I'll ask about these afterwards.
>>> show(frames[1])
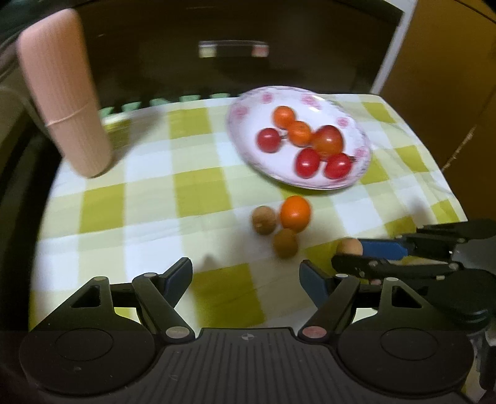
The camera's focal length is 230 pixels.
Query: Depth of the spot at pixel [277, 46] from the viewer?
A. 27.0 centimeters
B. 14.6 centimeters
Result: A
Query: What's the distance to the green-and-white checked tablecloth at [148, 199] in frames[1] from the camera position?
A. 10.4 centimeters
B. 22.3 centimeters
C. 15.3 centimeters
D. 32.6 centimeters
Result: B
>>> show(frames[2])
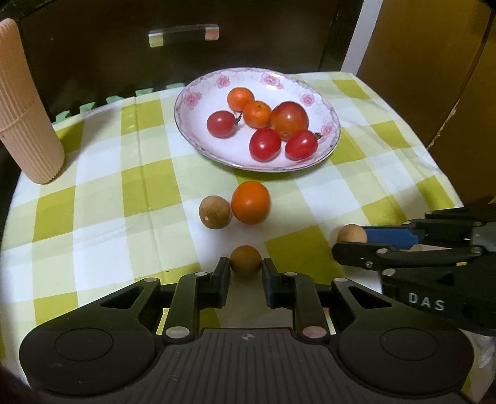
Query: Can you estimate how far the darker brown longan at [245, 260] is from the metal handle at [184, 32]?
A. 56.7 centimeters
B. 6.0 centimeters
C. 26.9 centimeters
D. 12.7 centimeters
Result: C
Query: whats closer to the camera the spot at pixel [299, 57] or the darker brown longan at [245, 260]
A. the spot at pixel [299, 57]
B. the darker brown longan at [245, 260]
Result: B
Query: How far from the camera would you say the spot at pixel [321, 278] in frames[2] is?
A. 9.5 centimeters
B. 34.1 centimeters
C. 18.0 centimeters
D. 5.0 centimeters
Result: C
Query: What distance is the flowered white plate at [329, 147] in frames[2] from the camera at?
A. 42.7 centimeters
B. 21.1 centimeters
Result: B
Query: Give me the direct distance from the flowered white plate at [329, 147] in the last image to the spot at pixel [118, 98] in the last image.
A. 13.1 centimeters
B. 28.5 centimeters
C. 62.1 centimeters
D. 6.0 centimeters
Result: B
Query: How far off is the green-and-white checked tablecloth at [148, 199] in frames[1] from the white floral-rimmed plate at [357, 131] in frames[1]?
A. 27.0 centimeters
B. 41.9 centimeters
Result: A
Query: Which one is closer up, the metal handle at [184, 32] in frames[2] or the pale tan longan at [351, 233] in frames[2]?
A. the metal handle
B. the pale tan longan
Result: B
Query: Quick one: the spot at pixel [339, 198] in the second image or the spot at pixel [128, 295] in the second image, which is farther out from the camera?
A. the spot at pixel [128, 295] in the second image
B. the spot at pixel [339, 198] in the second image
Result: B
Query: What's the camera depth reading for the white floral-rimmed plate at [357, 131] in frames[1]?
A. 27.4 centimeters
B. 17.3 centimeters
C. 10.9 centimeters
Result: A
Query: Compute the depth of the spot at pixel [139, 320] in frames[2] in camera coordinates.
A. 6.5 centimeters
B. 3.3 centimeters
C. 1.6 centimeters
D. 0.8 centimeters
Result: A
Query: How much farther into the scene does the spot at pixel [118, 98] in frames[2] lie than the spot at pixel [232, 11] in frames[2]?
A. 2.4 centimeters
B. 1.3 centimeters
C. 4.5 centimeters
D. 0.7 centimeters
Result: C
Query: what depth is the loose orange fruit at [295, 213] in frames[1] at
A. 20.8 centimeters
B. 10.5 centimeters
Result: A
